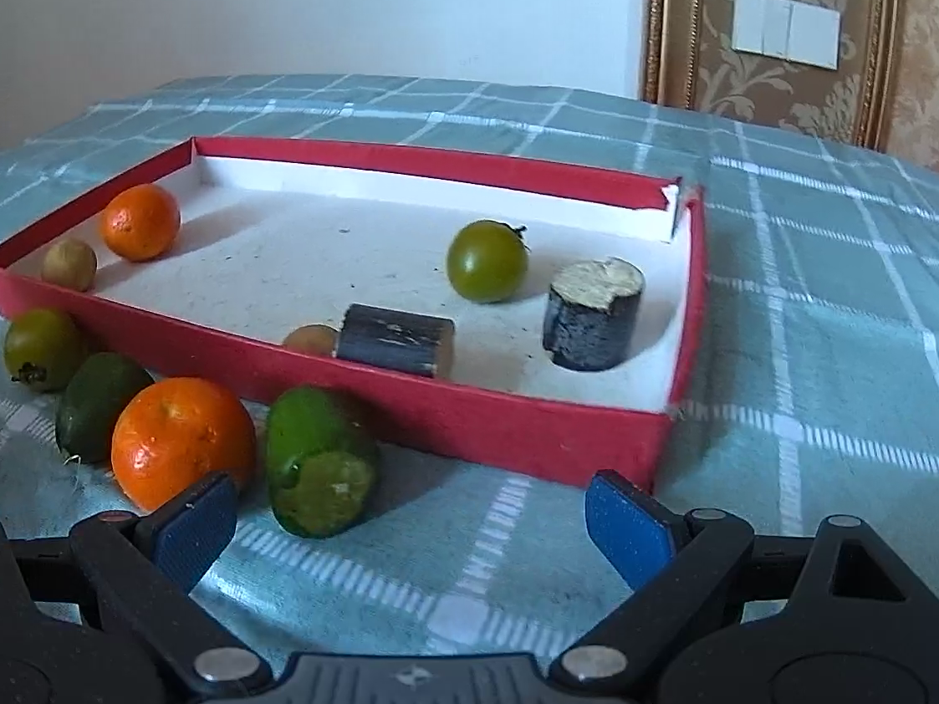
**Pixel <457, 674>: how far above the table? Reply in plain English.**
It's 8.4 cm up.

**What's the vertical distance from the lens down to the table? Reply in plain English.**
The camera is at 14.3 cm.

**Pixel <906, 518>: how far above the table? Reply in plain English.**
Its height is 0.0 cm.

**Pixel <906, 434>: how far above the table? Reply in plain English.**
It's 0.0 cm up.

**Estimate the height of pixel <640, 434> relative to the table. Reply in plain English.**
It's 2.8 cm up.

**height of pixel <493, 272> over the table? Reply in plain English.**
Its height is 1.9 cm.

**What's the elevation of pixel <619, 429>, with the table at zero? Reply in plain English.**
It's 2.9 cm up.

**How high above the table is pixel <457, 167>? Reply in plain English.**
Its height is 2.6 cm.

